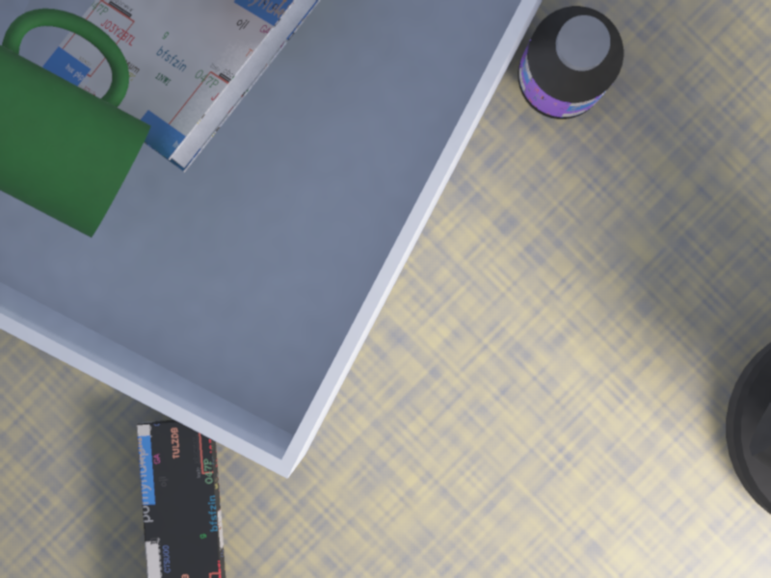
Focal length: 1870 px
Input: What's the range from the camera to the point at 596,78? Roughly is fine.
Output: 110 centimeters
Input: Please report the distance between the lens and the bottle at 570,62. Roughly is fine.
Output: 107 centimeters
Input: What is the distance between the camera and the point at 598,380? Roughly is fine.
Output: 120 centimeters
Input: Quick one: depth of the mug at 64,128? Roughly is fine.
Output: 100 centimeters
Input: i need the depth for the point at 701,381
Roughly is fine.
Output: 120 centimeters
